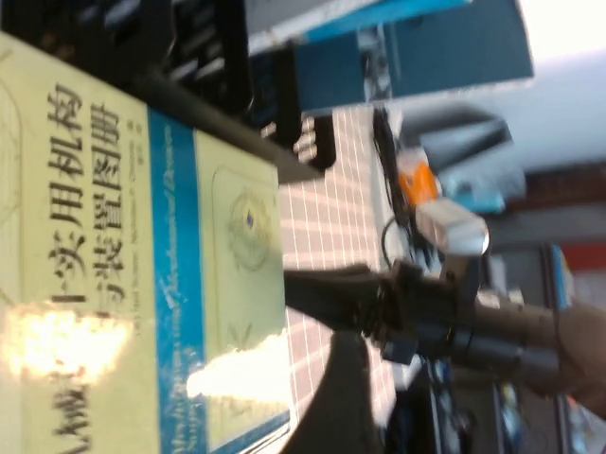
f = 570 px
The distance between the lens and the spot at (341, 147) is 92.5 centimeters.
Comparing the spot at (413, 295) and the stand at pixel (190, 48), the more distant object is the spot at (413, 295).
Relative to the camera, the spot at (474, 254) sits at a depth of 36.7 centimeters.
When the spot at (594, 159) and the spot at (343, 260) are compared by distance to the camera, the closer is the spot at (343, 260).
